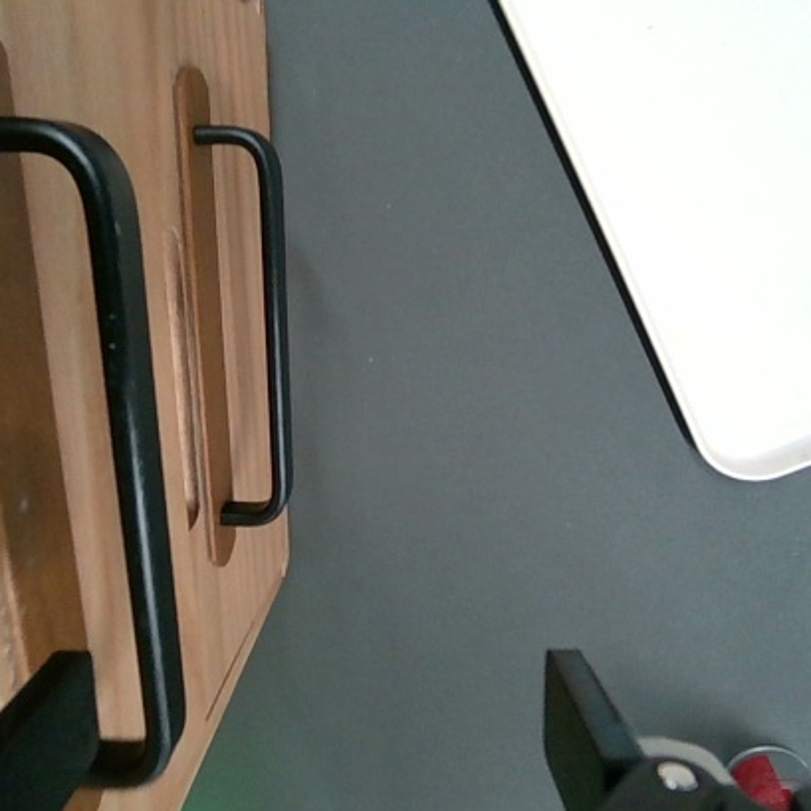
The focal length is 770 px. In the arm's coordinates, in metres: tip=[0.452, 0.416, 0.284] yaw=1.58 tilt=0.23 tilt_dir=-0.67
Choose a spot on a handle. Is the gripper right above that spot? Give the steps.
Handle: at (125, 760)
Spot straight below the gripper: (418, 338)
Gap right in the picture ≈ -0.055 m
Gap up in the picture ≈ -0.049 m
Picture right, in the arm's axes = (cos(yaw), sin(yaw)) = (cos(1.58), sin(1.58)) = (-0.009, 1.000)
Picture up, in the arm's axes = (-sin(yaw), cos(yaw)) = (-1.000, -0.009)
Move = gap right · picture right + gap up · picture up = -0.055 · (-0.009, 1.000) + (-0.049) · (-1.000, -0.009) = (0.049, -0.055) m
Target = tip + move = (0.452, 0.416) + (0.049, -0.055) = (0.501, 0.361) m
Length of the move = √(0.049² + (-0.055)²) = 0.074 m
Lined up (within 0.02 m)? 0.074 ≥ 0.02, so no
